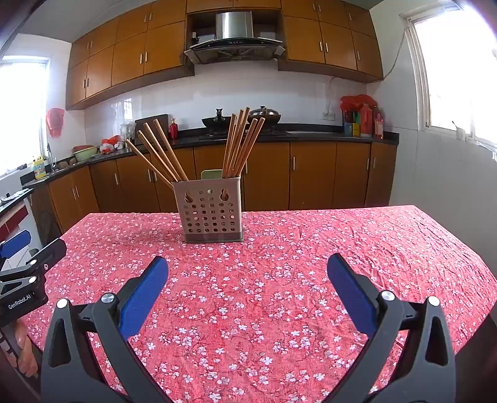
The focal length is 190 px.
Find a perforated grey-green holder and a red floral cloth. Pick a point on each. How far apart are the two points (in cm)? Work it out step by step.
Perforated grey-green holder: pixel (209, 205), depth ≈ 38.2 cm
Red floral cloth: pixel (247, 321), depth ≈ 23.1 cm
Gap across the image ≈ 17.7 cm
Depth gap = 38.2 - 23.1 = 15.1 cm
Straight-line distance = sqrt(gap across the image^2 + depth gap^2) = sqrt(17.7^2 + 15.1^2) = 23.3 cm
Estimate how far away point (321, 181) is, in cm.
161.8
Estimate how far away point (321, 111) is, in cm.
191.1
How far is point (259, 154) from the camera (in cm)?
150.7
